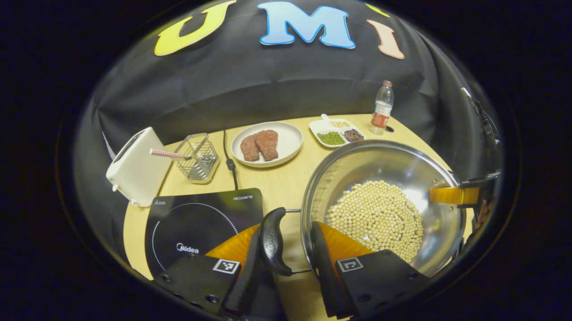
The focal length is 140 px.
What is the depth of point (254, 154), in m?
0.380
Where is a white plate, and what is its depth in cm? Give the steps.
Location: (291, 137)
Edges: (231, 149), (302, 139)
Apparent size = √((302 - 231)² + (149 - 139)²) = 72 px
Real size ≈ 21.5 cm
Distance from the camera = focal length × real size / apparent size = 140 × 21.5 / 72 = 41.8 cm
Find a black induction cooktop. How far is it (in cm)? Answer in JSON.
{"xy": [195, 221], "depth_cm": 19.5}
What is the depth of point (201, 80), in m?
0.356
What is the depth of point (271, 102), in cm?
48.3
